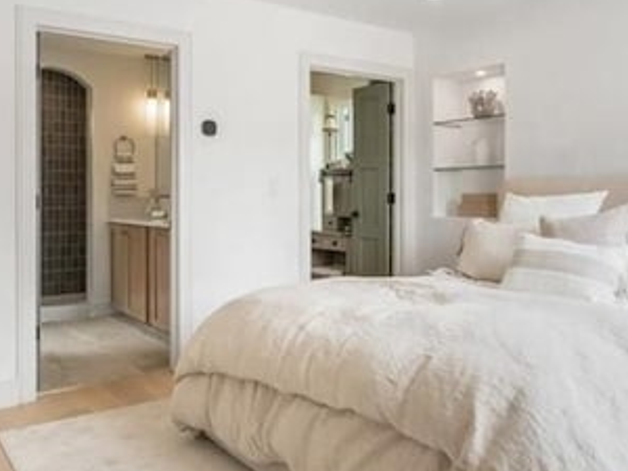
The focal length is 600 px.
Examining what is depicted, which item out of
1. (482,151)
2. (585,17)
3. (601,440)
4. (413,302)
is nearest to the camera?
(601,440)

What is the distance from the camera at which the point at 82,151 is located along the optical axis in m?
5.81

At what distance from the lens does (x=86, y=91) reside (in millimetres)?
5749

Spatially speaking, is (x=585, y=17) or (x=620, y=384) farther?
(x=585, y=17)

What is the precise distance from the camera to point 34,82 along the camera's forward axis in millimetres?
3340

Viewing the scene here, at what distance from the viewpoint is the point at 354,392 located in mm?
1738

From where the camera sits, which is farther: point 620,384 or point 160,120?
point 160,120

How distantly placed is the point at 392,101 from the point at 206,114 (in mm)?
1769

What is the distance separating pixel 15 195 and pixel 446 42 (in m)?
3.34

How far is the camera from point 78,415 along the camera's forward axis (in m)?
3.15

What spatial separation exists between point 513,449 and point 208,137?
310 centimetres

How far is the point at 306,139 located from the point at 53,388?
2.34m

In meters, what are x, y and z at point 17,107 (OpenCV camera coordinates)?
(-1.62, -0.70, 3.31)

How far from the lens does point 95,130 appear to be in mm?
5717

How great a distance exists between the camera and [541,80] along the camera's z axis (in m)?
4.06

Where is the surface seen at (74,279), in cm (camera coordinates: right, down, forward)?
(-229, 42, 580)

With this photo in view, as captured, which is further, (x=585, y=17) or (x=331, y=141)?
(x=331, y=141)

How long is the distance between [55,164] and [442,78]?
3.69 meters

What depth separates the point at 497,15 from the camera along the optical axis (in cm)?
434

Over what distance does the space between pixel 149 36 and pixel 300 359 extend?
255 centimetres

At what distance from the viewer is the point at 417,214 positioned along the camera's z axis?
506 cm

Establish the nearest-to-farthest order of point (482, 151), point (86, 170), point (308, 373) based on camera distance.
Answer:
point (308, 373)
point (482, 151)
point (86, 170)

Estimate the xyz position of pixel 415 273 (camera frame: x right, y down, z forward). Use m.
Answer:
(0.87, 0.32, 5.09)
